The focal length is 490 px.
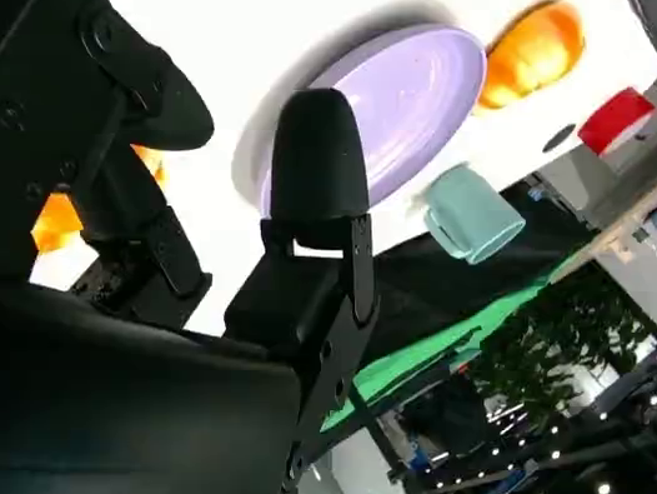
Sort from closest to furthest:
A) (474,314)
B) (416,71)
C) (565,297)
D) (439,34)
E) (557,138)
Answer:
(439,34)
(416,71)
(557,138)
(474,314)
(565,297)

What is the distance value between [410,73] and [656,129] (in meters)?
1.98

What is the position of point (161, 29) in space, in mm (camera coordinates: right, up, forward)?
(-72, 94, 208)

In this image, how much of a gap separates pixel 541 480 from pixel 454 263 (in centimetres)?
356.2

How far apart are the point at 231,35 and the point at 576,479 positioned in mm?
4401

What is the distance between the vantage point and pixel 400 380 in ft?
3.99

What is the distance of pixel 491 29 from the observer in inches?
14.44

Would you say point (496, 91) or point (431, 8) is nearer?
point (431, 8)

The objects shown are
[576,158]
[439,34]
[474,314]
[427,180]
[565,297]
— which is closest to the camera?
[439,34]

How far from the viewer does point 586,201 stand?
6.873ft

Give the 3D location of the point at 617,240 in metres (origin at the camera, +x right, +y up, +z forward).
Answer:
(1.365, 0.029, 2.349)

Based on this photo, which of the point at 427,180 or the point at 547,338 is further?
the point at 547,338

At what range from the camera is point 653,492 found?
11.468 ft

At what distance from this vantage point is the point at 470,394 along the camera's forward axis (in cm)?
294.3

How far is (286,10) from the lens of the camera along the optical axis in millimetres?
239

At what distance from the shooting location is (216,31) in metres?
0.23

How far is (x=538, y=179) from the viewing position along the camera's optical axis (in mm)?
1230

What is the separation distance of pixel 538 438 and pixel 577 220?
3.12 metres

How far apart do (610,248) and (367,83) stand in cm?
244.6

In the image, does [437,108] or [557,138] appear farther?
[557,138]

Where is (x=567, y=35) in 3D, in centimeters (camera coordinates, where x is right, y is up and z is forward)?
(17.9, 15.9, 37.3)

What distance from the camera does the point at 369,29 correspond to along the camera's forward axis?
285 millimetres

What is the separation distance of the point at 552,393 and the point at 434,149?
136.02 inches
